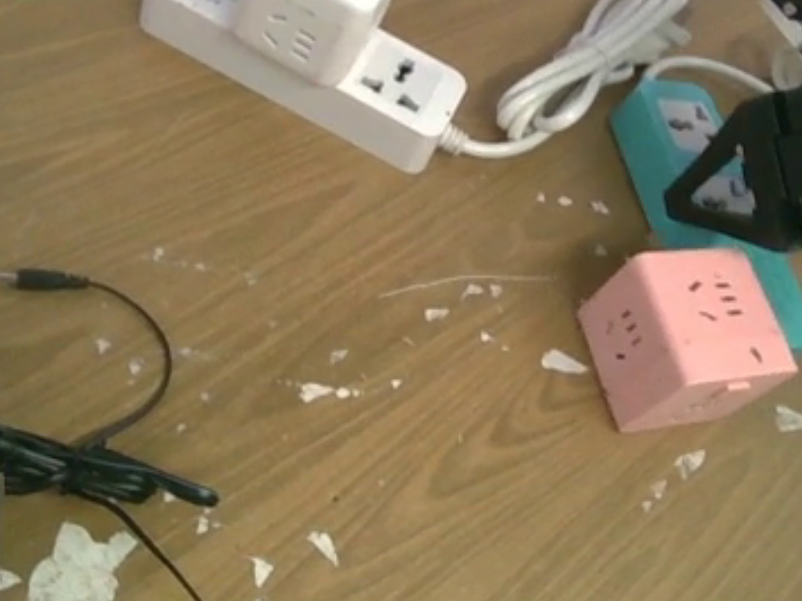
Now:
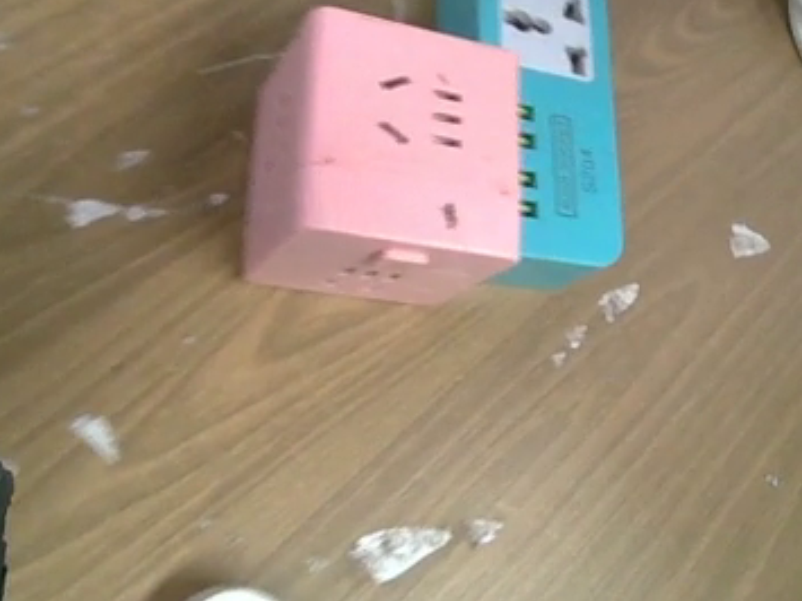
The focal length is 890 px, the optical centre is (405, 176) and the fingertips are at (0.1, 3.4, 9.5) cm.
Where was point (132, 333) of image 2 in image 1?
[344, 475]
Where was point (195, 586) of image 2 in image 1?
out of view
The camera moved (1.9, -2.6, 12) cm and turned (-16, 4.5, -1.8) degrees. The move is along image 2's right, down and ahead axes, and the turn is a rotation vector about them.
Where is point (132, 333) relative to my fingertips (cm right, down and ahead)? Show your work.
In image 1: (344, 475)
Lens distortion: small
Corrected for the turn = (344, 475) rotated by (16, -4.5, 1.8) degrees = (273, 214)
Parallax in x = 273 - 132 = 141 px
Pixels from centre = 273 - 405 = -132 px
Depth = (focal length × move right - pixels from centre × move ahead) / parallax = (890 × 1.9 - (-132) × 12) / 141 = (1691 - (-1584)) / 141 = 3275 / 141 = 23.2 cm
Right of the camera = (x - centre x) × depth / focal length = (132 - 405) × 23.2 / 890 = -7.1 cm
Down from the camera = (y - centre y) × depth / focal length = (333 - 176) × 23.2 / 890 = 4.1 cm
Offset = (right, down, depth) - fingertips = (-7.1, 4.1, 23.2) - (0.1, 3.4, 9.5) = (-7.2, 0.7, 13.7) cm
Is that point where the fingertips would close? no
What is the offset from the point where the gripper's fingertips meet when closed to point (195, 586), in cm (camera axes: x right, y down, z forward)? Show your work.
In image 1: out of view, so can't triangulate
Estimated depth ≈ 22.1 cm
Right of the camera = (x - centre x) × depth / focal length = (195 - 405) × 22.1 / 890 = -5.2 cm
Down from the camera = (y - centre y) × depth / focal length = (586 - 176) × 22.1 / 890 = 10.2 cm
Offset = (right, down, depth) - fingertips = (-5.2, 10.2, 22.1) - (0.1, 3.4, 9.5) = (-5.3, 6.8, 12.6) cm
Is that point where the fingertips would close? no
